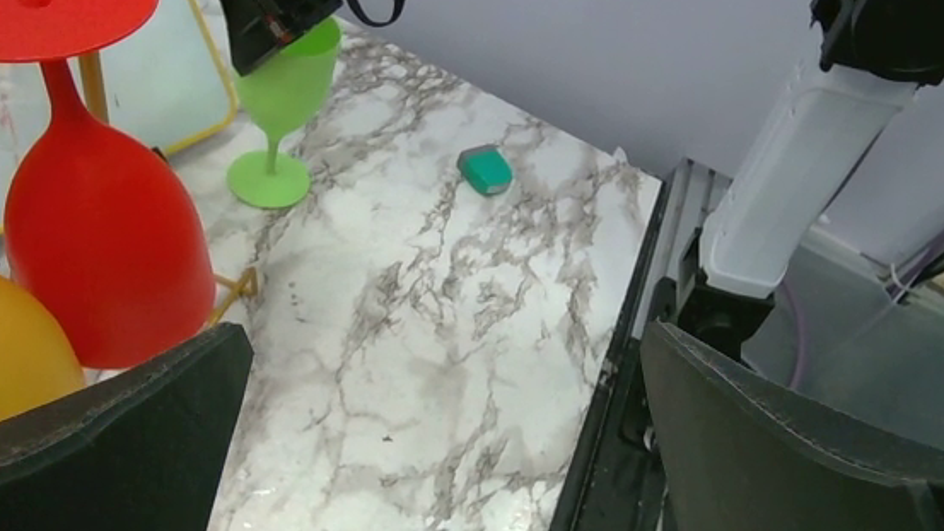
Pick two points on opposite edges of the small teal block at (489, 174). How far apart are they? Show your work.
Real span ≈ 5.8 cm
Edge pixels: (470, 149), (502, 192)
Span in the image = √((502 - 470)² + (192 - 149)²) = 54 px
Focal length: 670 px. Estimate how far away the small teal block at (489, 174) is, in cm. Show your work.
Distance = focal length · real span / span in the image = 670 · 5.8 / 54 = 72.0 cm
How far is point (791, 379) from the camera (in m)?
0.664
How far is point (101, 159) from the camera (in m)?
0.260
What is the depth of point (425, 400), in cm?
53.9
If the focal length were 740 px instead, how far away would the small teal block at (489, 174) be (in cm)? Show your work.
Distance = focal length · real span / span in the image = 740 · 5.8 / 54 = 79.5 cm
